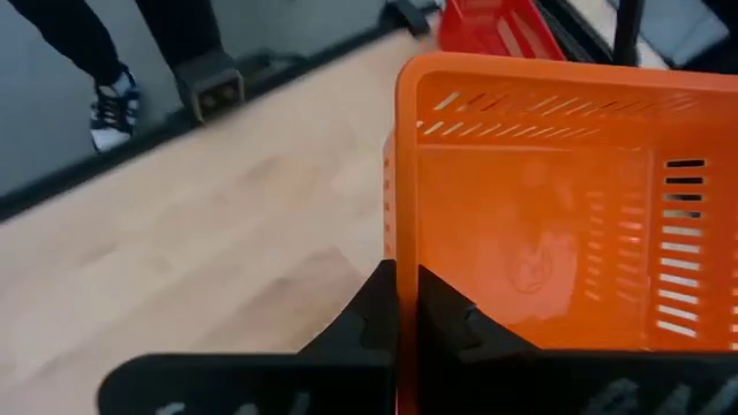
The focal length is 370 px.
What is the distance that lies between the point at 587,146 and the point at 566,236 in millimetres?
43

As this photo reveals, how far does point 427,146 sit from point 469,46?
35.1 centimetres

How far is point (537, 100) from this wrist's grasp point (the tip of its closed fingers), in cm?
6.8

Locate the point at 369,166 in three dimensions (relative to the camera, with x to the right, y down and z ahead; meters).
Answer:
(0.004, -0.043, 0.366)

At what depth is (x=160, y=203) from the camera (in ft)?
0.98

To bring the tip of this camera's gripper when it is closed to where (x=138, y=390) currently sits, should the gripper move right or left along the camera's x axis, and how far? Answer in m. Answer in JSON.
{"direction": "left", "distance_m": 0.032}

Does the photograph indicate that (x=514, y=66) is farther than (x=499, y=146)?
No

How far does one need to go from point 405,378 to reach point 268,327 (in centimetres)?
23.2

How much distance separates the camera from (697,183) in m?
0.17

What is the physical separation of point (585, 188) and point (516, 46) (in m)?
0.35

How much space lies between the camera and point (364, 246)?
33.7cm

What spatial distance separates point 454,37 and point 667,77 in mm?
354

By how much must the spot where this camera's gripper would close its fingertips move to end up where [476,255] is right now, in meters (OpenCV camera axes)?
(0.039, 0.001, 0.057)

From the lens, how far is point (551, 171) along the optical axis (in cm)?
17.2

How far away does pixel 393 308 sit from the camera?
2.95 inches

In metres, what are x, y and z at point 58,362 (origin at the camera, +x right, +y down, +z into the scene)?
(-0.205, 0.101, 0.248)

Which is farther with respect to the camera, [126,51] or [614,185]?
[126,51]

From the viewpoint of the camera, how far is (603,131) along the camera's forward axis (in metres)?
0.15

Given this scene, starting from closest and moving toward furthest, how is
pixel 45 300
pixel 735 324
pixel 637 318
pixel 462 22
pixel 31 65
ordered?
pixel 735 324 < pixel 637 318 < pixel 45 300 < pixel 462 22 < pixel 31 65

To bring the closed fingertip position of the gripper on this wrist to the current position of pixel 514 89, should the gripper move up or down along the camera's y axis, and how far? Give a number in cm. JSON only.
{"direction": "up", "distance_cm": 5.2}

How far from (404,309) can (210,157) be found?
0.29 meters

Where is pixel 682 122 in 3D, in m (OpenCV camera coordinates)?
(0.126, -0.035, 0.148)

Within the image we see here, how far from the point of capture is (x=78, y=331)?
0.840ft

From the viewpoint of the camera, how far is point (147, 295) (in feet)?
0.90

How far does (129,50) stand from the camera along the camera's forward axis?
108.9 cm

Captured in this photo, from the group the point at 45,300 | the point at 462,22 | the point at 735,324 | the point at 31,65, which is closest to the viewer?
the point at 735,324

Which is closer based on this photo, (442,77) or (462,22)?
(442,77)
